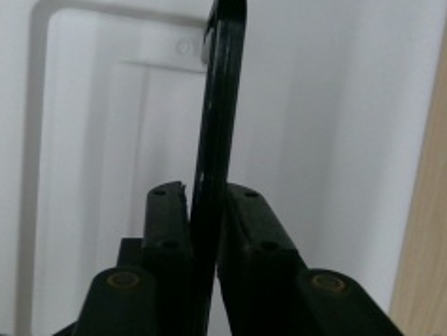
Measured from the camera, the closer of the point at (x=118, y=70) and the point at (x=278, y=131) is the point at (x=118, y=70).
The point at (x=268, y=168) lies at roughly 147 millimetres from the camera.
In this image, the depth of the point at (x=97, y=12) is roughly 119 millimetres.
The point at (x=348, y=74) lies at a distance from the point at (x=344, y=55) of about 6 millimetres.
